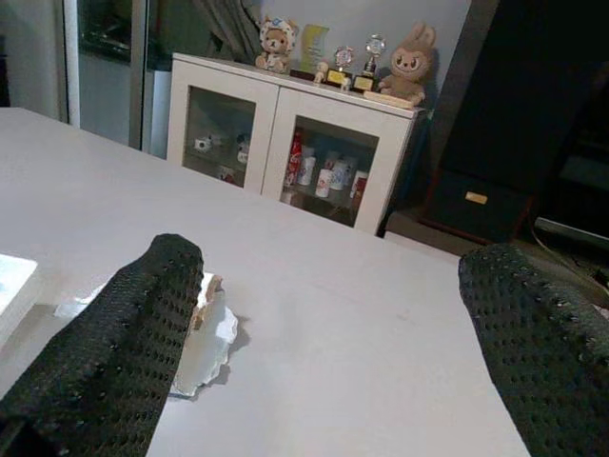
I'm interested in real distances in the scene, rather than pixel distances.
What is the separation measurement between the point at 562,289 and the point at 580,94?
1006 millimetres

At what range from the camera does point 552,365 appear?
0.223 feet

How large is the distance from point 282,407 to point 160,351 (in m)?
0.257

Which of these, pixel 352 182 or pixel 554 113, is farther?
pixel 352 182

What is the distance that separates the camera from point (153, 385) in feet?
0.237

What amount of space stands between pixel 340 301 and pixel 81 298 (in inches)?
10.66

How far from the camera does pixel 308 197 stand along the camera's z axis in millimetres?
1173

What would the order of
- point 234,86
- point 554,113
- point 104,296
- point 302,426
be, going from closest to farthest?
point 104,296 → point 302,426 → point 554,113 → point 234,86

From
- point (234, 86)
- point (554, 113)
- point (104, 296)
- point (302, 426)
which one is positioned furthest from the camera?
point (234, 86)

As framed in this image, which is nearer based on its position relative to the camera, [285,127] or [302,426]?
[302,426]

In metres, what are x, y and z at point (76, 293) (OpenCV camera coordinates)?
(-0.220, 0.067, 0.368)

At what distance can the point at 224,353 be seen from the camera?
0.320 m

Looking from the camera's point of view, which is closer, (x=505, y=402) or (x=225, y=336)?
(x=505, y=402)

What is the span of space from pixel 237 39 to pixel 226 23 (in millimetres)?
66

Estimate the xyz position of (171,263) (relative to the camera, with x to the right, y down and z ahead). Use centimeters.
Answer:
(-2.9, 0.8, 8.2)

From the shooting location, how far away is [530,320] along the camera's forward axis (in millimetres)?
73

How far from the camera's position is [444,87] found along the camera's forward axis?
116.1 cm

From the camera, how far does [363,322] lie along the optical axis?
0.424 meters

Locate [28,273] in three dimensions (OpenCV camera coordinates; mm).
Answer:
(-225, 40, 310)

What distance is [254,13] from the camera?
1330 millimetres

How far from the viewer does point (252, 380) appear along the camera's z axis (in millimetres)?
319

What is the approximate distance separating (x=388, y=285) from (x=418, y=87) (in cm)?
84.4

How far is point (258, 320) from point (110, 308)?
33.5 centimetres
